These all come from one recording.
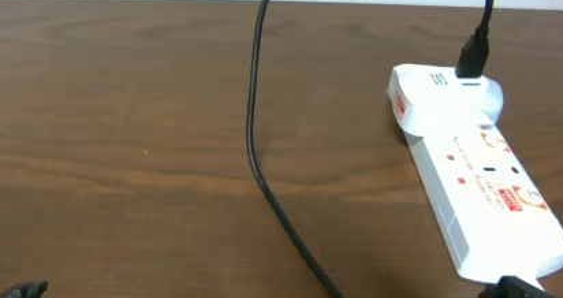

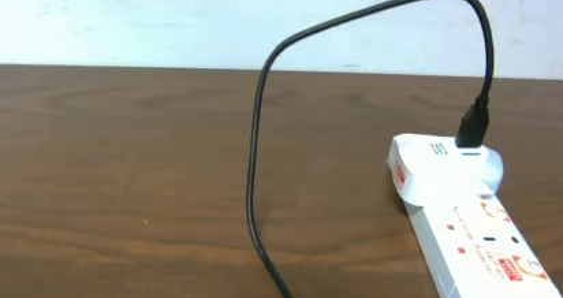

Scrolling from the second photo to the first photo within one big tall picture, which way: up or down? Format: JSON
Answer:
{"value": "down"}
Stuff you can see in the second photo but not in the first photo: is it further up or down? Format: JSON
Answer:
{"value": "up"}
